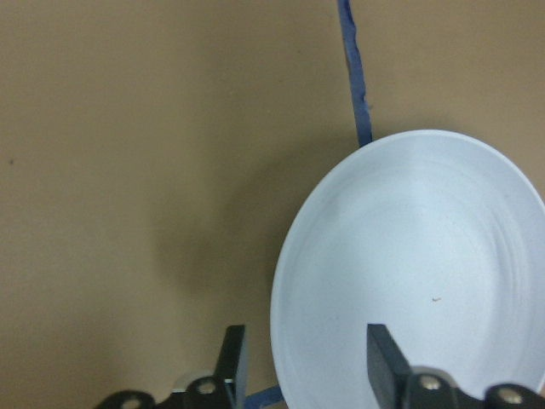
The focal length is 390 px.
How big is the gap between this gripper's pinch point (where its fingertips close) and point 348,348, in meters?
0.098

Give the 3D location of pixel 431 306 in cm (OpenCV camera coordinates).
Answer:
(10.5, 6.7, 26.4)

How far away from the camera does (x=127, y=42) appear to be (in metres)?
0.200

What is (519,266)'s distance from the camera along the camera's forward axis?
281mm

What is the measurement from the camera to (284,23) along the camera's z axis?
0.225m

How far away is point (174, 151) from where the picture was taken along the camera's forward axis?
0.686 feet

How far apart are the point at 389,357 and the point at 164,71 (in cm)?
17.1

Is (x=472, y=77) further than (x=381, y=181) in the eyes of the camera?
Yes

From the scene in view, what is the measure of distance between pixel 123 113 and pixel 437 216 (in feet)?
0.660

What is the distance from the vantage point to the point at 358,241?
0.244m

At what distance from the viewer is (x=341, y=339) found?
0.804ft

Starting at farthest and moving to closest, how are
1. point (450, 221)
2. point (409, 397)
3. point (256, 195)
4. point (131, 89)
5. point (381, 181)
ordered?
point (450, 221) → point (381, 181) → point (256, 195) → point (131, 89) → point (409, 397)

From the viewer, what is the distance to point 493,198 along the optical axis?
0.270 meters

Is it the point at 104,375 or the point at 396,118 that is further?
the point at 396,118

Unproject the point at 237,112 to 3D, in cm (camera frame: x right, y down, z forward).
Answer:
(-2.1, -5.2, 21.9)

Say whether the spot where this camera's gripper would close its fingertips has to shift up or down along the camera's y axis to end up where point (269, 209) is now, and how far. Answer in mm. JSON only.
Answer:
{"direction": "up", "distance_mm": 56}

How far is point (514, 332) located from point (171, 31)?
29.9 centimetres

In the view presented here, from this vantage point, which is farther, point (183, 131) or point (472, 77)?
point (472, 77)

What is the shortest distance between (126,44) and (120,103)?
1.18 inches

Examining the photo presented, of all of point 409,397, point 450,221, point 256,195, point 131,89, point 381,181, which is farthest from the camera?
point 450,221

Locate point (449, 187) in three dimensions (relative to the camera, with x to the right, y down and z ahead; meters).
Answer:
(0.114, -0.012, 0.259)

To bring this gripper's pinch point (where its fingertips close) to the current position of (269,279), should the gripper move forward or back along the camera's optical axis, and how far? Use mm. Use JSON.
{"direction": "forward", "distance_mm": 69}

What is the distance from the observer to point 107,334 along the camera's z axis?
0.669ft

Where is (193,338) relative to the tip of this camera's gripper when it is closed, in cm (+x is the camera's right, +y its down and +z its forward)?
(-5.7, 1.6, 5.7)

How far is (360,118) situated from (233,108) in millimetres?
79

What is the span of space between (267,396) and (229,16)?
216mm

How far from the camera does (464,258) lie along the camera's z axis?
270 millimetres
